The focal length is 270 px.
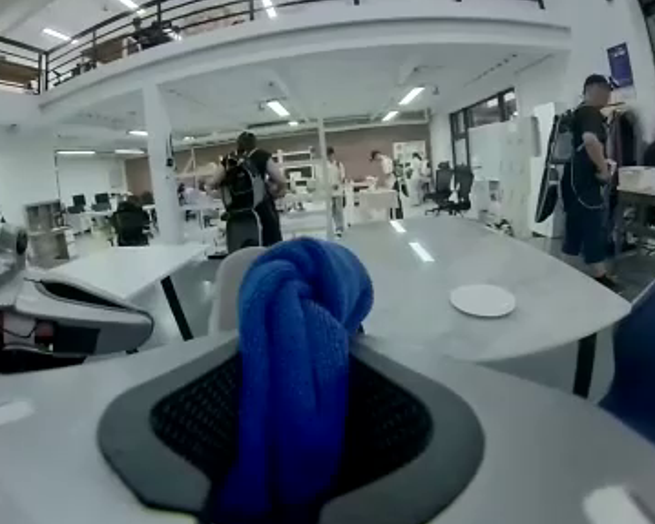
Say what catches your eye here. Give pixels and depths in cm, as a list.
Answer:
- white table (484, 276): 77.7 cm
- blue cloth (292, 367): 8.4 cm

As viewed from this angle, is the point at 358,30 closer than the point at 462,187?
Yes

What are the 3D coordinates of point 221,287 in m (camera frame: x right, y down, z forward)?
(-0.355, 0.095, 0.900)

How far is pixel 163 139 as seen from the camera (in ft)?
9.093

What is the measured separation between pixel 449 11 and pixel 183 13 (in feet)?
10.787

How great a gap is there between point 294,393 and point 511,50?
4213mm

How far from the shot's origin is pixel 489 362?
0.465m

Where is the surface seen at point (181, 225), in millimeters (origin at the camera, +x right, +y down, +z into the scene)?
(-1885, -420, 3241)

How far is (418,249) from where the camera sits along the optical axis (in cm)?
107.4

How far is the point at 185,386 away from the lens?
0.069 meters

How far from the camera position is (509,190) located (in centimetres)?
386.1

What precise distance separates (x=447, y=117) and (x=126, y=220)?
6295 mm

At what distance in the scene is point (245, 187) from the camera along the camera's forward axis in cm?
190.5

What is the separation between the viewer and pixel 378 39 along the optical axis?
228.3 centimetres

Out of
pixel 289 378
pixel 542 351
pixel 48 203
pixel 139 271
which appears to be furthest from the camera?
pixel 48 203

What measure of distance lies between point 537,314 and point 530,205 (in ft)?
12.522

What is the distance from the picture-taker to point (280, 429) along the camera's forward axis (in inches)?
3.33

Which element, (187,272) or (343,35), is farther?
(187,272)
